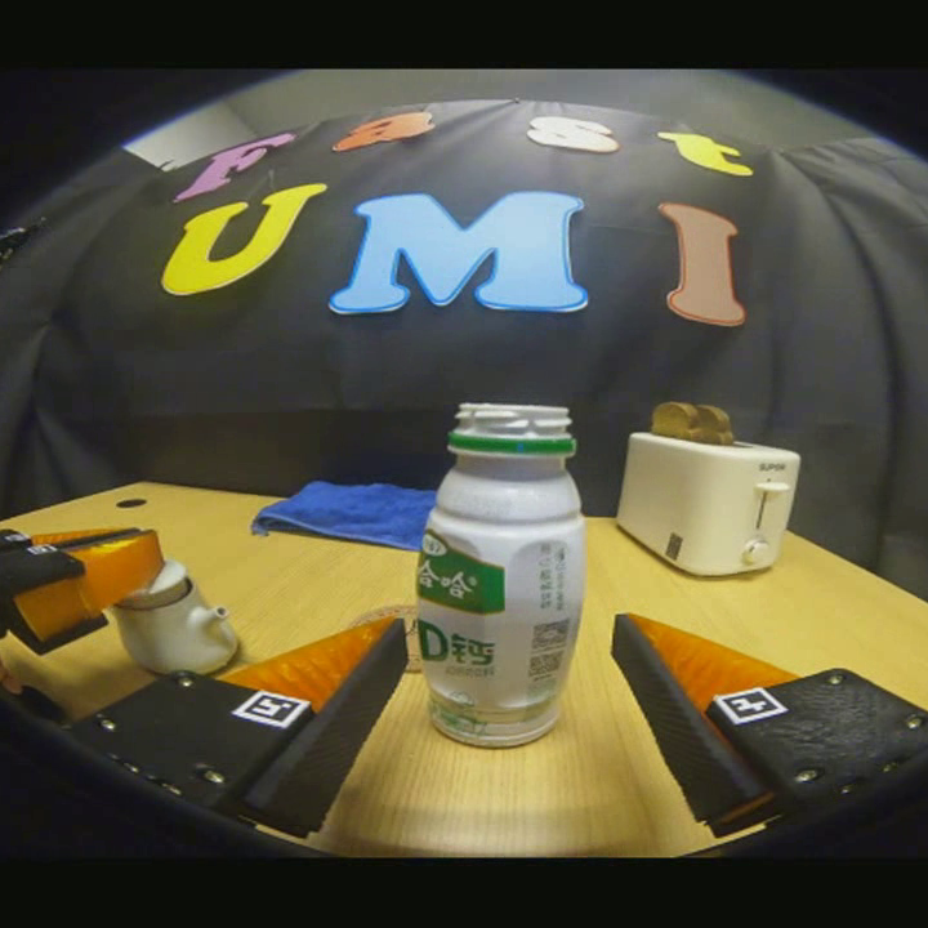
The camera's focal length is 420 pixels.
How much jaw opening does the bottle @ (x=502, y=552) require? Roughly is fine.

6 centimetres

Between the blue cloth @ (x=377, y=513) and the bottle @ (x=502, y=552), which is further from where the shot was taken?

the blue cloth

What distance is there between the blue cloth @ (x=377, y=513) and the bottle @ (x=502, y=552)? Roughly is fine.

39 centimetres

